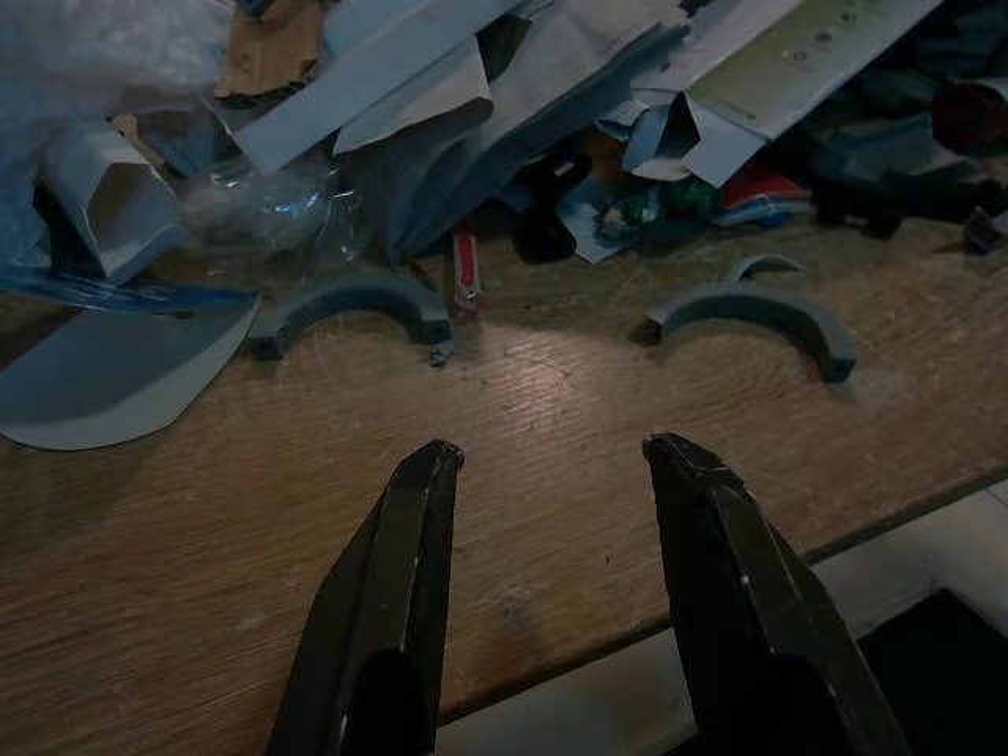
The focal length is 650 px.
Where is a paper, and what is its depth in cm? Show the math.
Pixel: (120, 205)
Endpoints: (71, 220), (152, 167)
Span in pixels = √((152 − 71)² + (220 − 167)²) = 97 px
Physical span ≈ 3.0 cm
Depth = focal length × physical span ÷ span in pixels = 650 × 3.0 ÷ 97 = 20.1 cm
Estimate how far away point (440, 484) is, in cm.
9.3
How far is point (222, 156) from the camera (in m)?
0.253
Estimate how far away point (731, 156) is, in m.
0.234
